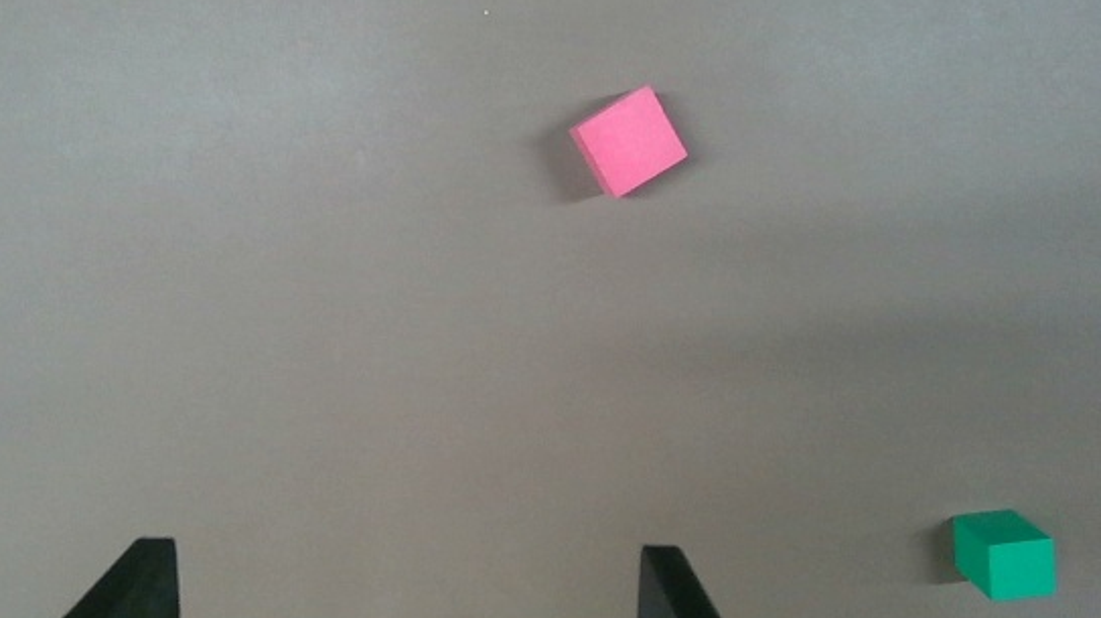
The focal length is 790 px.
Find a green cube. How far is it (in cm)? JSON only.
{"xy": [1004, 552], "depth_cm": 61.6}
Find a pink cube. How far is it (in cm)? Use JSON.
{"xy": [629, 142], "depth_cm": 56.4}
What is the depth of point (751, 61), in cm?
60.4
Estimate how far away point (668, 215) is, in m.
0.629
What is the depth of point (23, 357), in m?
0.679
